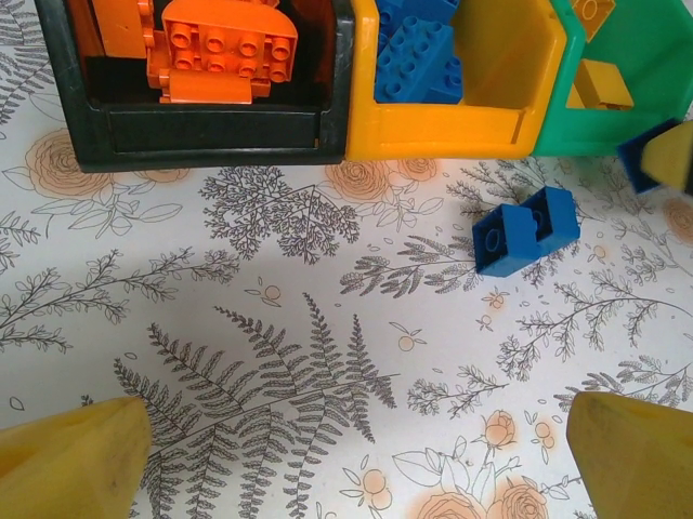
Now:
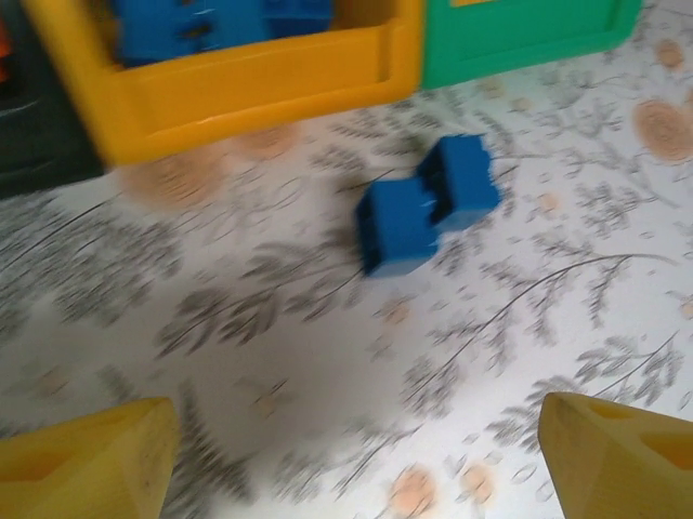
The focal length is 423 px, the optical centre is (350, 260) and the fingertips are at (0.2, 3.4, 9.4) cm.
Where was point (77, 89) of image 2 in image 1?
[354, 108]
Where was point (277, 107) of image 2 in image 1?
[449, 145]
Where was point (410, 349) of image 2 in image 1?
[505, 329]
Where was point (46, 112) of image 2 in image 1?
[331, 118]
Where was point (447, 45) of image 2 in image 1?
[555, 130]
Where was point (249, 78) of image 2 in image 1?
[439, 123]
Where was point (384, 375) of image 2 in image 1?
[487, 342]
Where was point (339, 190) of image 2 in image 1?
[464, 212]
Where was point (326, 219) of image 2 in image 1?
[454, 229]
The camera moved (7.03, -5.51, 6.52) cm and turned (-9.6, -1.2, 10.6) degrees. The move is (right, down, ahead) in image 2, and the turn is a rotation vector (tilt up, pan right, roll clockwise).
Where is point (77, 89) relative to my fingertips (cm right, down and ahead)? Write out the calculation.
In image 1: (354, 108)
Lens distortion: small
With the camera's turn undone = (354, 108) rotated by (9.6, 1.2, -10.6) degrees = (326, 24)
Disparity in x = 326 - 77 = 249 px
Pixels from centre = 326 - 350 = -24 px
Depth = (focal length × move right - pixels from centre × move ahead) / disparity = (423 × 7.03 - (-24) × 6.52) / 249 = (2973.69 - (-156.48)) / 249 = 3130.17 / 249 = 12.6 cm
Right of the camera = (x - centre x) × depth / focal length = (77 - 350) × 12.6 / 423 = -8.1 cm
Down from the camera = (y - centre y) × depth / focal length = (89 - 260) × 12.6 / 423 = -5.1 cm
Offset = (right, down, depth) - fingertips = (-8.1, -5.1, 12.6) - (0.2, 3.4, 9.4) = (-8.3, -8.5, 3.2) cm
Would closing now pinch that exact spot? no
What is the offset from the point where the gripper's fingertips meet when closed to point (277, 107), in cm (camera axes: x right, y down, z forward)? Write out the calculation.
In image 1: (449, 145)
Lens distortion: small
With the camera's turn undone = (449, 145) rotated by (9.6, 1.2, -10.6) degrees = (434, 45)
Disparity in x = 434 - 277 = 157 px
Pixels from centre = 434 - 350 = 84 px
Depth = (focal length × move right - pixels from centre × move ahead) / disparity = (423 × 7.03 - 84 × 6.52) / 157 = (2973.69 - 547.68) / 157 = 2426.01 / 157 = 15.5 cm
Right of the camera = (x - centre x) × depth / focal length = (277 - 350) × 15.5 / 423 = -2.7 cm
Down from the camera = (y - centre y) × depth / focal length = (107 - 260) × 15.5 / 423 = -5.6 cm
Offset = (right, down, depth) - fingertips = (-2.7, -5.6, 15.5) - (0.2, 3.4, 9.4) = (-2.9, -9.0, 6.1) cm
Would closing now pinch that exact spot? no
